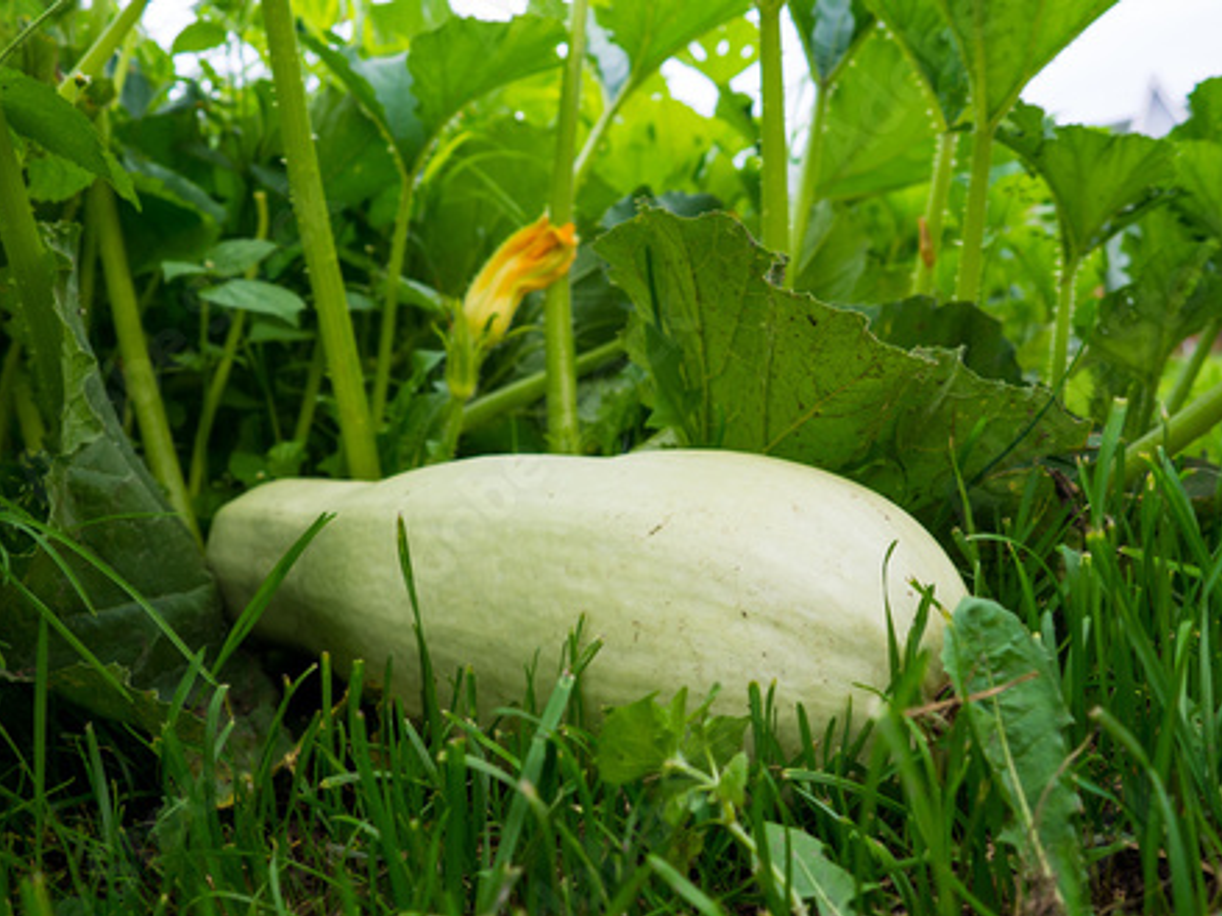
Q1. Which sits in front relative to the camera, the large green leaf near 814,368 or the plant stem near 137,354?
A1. large green leaf

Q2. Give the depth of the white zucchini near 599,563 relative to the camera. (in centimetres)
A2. 72.8

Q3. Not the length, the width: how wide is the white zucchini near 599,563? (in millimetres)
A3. 99

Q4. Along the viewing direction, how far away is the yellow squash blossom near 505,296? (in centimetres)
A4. 85.5

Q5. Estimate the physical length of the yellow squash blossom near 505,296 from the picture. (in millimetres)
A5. 90

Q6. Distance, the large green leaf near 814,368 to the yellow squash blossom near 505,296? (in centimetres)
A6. 16.3

